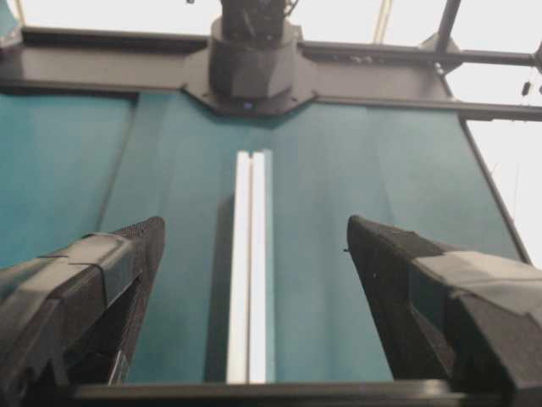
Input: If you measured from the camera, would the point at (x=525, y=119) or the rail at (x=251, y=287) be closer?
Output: It's the rail at (x=251, y=287).
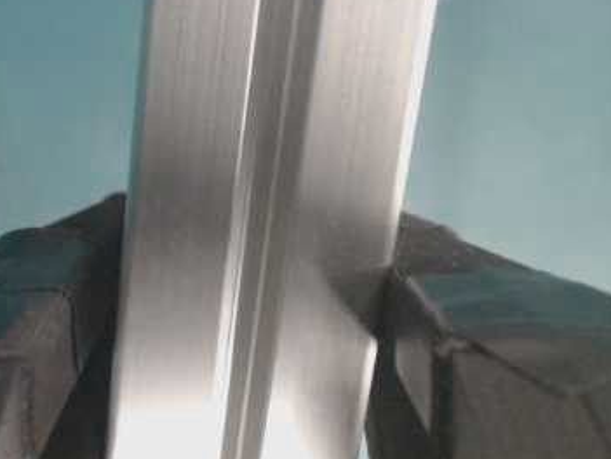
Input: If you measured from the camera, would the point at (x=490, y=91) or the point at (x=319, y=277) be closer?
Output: It's the point at (x=319, y=277).
